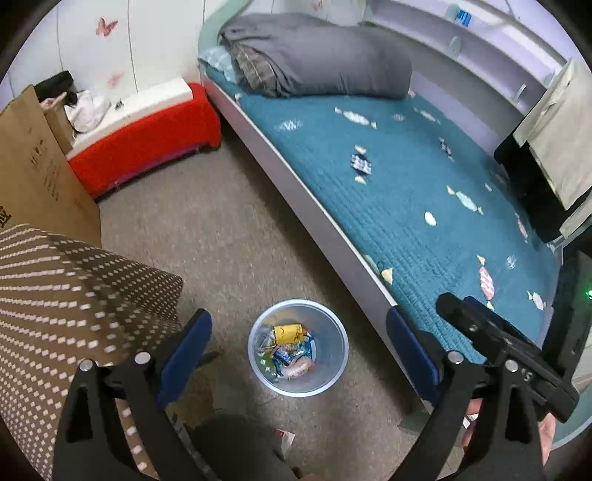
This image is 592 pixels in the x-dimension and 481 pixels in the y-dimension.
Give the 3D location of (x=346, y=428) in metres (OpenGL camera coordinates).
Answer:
(0.177, -0.652, -0.615)

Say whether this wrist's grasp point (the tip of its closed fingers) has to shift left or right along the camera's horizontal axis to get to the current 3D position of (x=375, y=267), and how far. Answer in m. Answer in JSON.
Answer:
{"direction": "right", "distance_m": 0.165}

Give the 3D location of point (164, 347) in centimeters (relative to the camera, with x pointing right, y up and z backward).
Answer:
(-5.4, -4.1, -7.4)

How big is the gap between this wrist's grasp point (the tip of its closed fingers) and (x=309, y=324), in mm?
603

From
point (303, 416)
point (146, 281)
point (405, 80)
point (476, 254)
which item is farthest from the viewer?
point (405, 80)

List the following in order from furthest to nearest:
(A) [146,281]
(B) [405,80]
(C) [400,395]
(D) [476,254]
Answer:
1. (B) [405,80]
2. (C) [400,395]
3. (D) [476,254]
4. (A) [146,281]

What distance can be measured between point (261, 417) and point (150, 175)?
1253 mm

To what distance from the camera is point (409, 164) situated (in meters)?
0.651

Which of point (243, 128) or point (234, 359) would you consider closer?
point (234, 359)

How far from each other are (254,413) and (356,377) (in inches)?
15.27

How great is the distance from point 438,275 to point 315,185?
37.1cm

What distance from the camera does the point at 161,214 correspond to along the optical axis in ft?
3.002

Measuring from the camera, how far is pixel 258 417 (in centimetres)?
60.5

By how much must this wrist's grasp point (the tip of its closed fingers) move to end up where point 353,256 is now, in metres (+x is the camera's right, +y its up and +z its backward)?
(0.126, 0.014, -0.372)

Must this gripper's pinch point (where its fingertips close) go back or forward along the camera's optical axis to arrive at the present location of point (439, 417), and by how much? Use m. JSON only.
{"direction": "back", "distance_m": 0.088}

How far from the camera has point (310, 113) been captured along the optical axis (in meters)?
0.703

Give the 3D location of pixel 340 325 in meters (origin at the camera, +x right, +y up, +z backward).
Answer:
(0.106, -0.196, -0.541)

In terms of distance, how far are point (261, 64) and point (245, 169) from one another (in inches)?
22.74

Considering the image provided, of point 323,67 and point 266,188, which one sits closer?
point 323,67

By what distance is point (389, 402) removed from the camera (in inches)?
26.52

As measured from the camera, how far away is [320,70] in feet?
2.175

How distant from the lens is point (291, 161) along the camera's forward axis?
23.16 inches

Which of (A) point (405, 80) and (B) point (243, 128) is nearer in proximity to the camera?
(B) point (243, 128)

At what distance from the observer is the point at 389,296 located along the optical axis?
452mm

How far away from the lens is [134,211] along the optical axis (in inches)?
35.35

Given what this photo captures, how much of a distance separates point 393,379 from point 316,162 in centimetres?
82.0

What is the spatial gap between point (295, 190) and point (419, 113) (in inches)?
35.95
